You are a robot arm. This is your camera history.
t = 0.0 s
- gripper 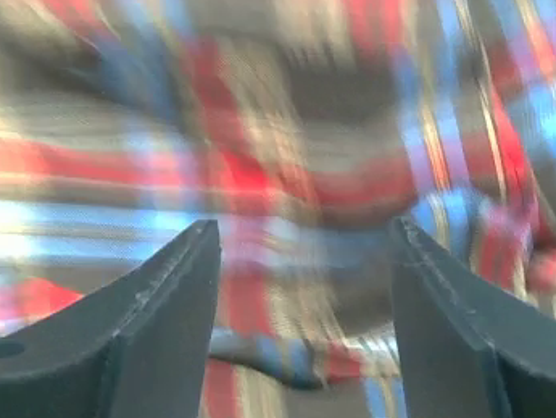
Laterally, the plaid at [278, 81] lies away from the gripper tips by 0.011 m left.
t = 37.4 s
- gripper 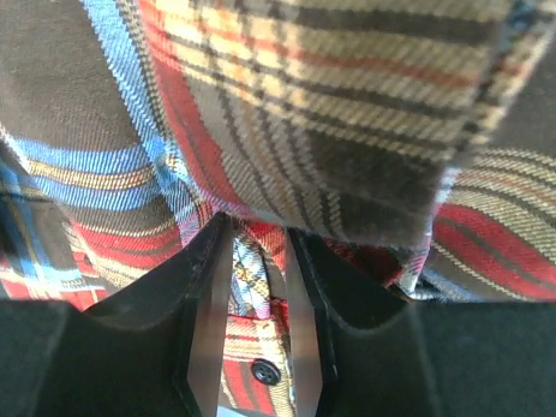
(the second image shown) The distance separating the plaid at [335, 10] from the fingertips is 0.089 m.
